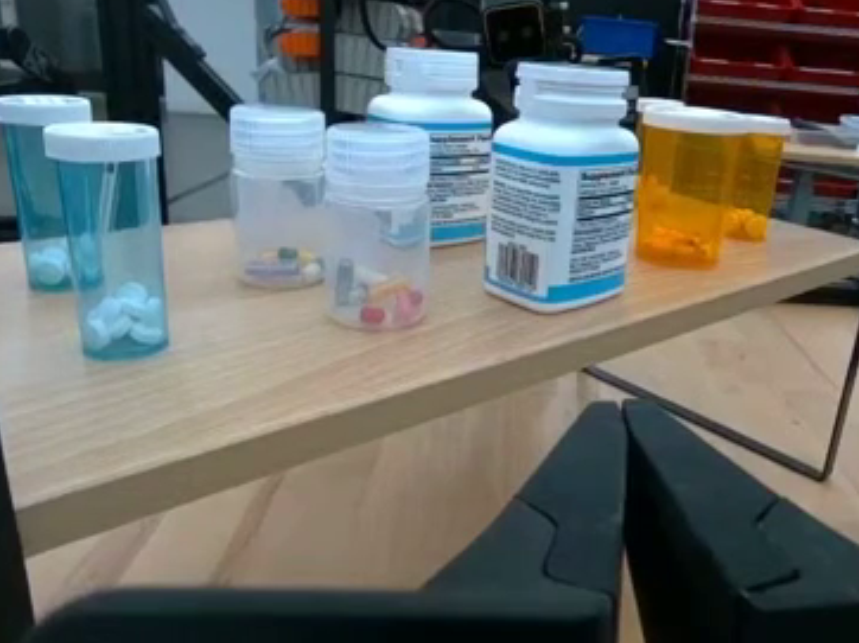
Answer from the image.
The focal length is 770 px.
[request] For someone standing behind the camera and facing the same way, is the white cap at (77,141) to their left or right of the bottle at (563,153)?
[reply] Left.
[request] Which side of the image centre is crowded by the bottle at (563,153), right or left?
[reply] Right.
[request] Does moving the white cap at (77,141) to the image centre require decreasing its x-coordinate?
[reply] No.
